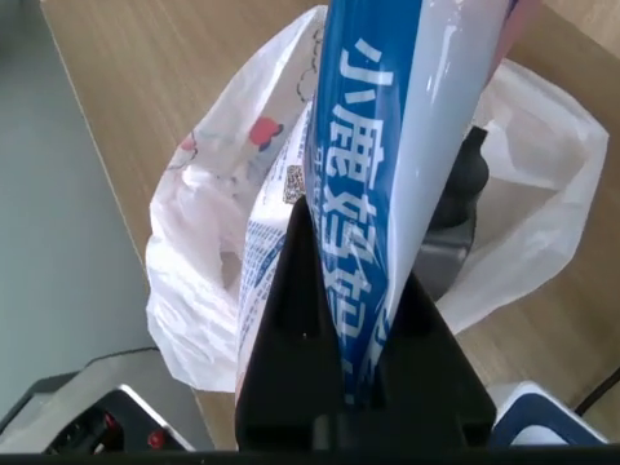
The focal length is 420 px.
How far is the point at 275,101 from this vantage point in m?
0.344

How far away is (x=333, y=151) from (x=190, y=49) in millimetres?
459

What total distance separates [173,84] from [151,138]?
7.0 centimetres

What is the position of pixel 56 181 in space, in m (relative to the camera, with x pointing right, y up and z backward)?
(-0.790, 0.159, -1.278)

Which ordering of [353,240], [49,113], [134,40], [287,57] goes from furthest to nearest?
[49,113] → [134,40] → [287,57] → [353,240]

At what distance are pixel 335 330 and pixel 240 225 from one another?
21.7 cm

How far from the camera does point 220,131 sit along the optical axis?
1.153 ft

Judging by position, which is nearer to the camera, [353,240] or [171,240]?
[353,240]

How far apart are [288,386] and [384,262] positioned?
2.5cm

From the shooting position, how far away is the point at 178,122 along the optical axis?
42.3cm

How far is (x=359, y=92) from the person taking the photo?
63mm

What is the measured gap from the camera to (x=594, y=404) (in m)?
0.289

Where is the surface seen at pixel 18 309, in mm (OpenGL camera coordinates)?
(-802, -212, -1127)

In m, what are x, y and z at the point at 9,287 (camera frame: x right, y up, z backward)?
(-0.849, -0.155, -1.157)

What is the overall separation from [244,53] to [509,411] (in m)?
0.405

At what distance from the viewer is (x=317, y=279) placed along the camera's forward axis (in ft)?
0.281

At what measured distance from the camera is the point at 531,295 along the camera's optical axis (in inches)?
12.69

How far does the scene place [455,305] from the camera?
10.69 inches

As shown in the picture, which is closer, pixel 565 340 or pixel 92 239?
pixel 565 340

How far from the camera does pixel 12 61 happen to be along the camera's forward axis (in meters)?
1.528

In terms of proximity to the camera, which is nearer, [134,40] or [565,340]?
[565,340]

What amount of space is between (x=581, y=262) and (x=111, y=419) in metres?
0.801

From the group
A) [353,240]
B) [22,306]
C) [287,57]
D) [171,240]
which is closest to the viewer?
[353,240]
